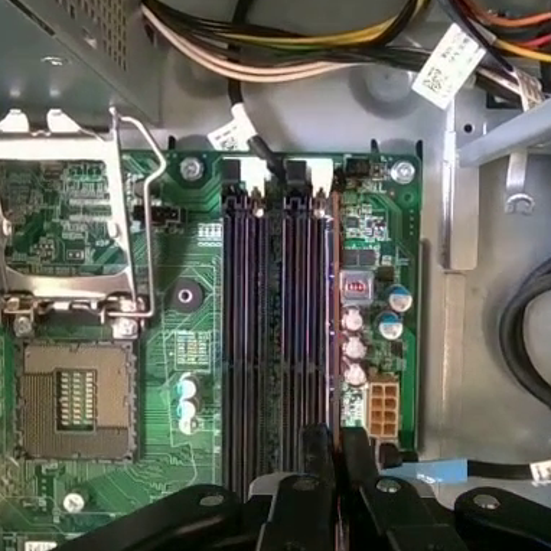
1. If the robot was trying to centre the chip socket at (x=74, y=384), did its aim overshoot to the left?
No
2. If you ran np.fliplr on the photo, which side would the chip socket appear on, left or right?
Right
